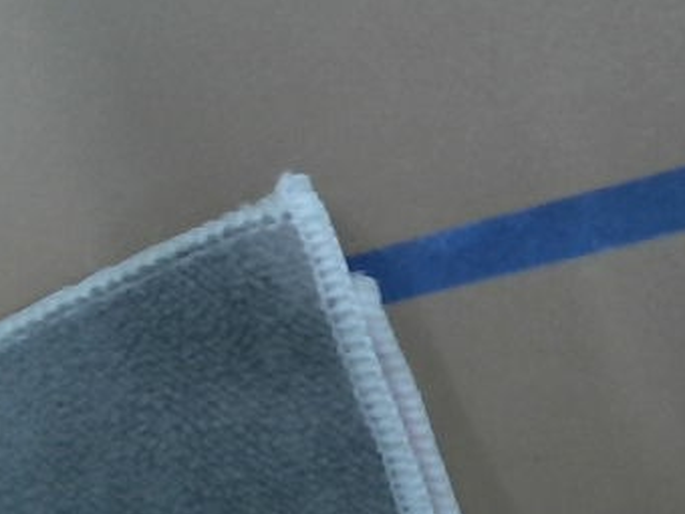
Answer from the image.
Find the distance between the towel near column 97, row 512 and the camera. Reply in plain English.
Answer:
About 18.6 cm from the camera.
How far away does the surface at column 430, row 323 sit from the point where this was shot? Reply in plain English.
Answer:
Approximately 18.0 cm.
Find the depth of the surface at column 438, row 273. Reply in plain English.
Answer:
I'd estimate 17.7 cm.
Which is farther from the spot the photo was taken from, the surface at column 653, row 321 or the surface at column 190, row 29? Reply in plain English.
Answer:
The surface at column 190, row 29.
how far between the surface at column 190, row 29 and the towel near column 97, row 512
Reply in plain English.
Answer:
Close to 9.9 cm.
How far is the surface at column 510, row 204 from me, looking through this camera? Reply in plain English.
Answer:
Close to 17.1 cm.
